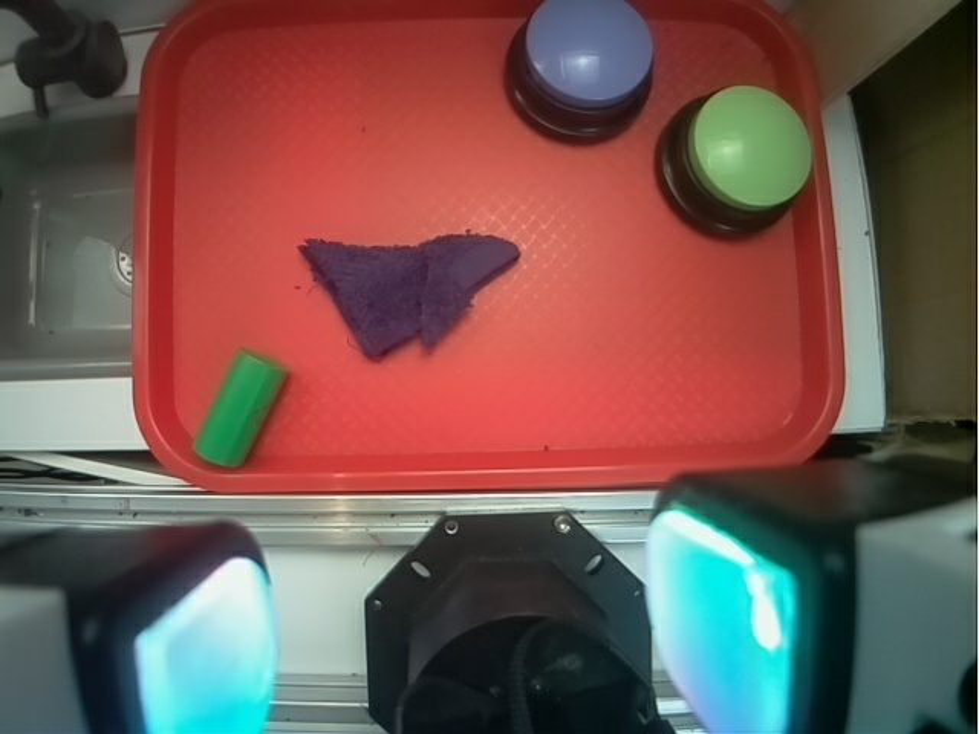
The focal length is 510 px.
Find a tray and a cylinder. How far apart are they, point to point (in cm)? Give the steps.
Tray: at (643, 415), depth ≈ 29.2 cm
Cylinder: at (240, 409), depth ≈ 26.8 cm
Difference across the image ≈ 22.4 cm
Depth difference = 29.2 - 26.8 = 2.4 cm
Straight-line distance = √(difference across the image² + depth difference²) = √(22.4² + 2.4²) = 22.5 cm
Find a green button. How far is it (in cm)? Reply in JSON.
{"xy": [747, 149], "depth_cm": 26.6}
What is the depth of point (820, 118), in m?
0.286
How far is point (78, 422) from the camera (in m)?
0.290
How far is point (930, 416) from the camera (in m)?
0.273
